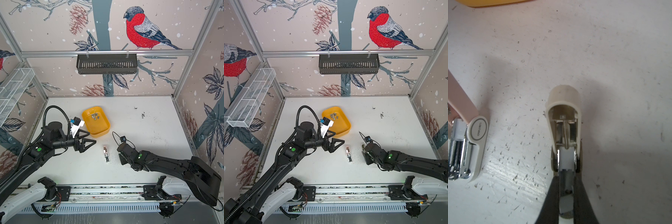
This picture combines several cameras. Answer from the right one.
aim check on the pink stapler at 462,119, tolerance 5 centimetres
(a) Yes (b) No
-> b
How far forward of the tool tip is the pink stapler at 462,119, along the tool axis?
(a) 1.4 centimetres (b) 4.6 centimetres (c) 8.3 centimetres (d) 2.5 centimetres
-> b
